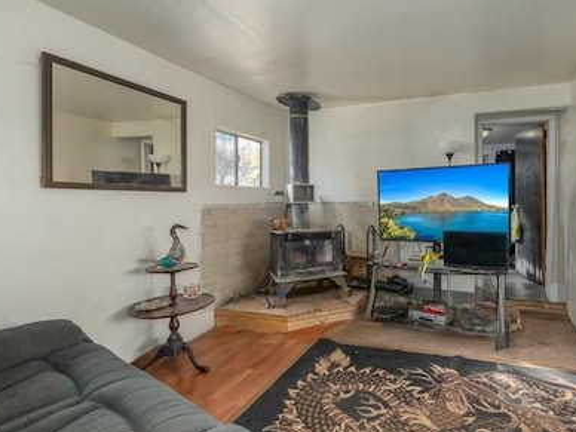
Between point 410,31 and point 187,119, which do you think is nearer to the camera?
point 410,31

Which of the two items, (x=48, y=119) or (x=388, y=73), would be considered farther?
(x=388, y=73)

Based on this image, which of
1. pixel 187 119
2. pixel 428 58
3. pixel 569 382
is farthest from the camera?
pixel 187 119

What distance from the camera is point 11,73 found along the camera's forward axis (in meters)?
2.23

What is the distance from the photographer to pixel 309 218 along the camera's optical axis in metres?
4.16

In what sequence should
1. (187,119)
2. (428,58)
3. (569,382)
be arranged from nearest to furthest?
1. (569,382)
2. (428,58)
3. (187,119)

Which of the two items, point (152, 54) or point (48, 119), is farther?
point (152, 54)

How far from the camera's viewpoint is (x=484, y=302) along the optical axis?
3.26 m

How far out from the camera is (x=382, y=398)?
2030 mm

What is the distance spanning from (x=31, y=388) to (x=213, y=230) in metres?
1.98

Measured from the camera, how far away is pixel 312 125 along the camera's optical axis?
14.7ft

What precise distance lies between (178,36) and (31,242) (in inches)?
62.4

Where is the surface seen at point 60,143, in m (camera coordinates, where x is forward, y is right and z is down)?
(2.41, -1.31, -0.45)

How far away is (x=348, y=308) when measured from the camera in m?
3.45

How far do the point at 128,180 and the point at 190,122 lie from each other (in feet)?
2.76

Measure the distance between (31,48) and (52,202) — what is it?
0.89 metres

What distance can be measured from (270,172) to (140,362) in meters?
2.40

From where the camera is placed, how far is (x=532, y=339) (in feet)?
8.43

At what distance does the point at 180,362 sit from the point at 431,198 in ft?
8.57

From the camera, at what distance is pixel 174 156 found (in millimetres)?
3123

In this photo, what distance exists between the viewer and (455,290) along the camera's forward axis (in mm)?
3617

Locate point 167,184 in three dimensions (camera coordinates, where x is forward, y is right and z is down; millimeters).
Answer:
(3062, -915, -261)

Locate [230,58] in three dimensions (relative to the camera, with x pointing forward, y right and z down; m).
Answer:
(2.90, -0.41, -1.27)
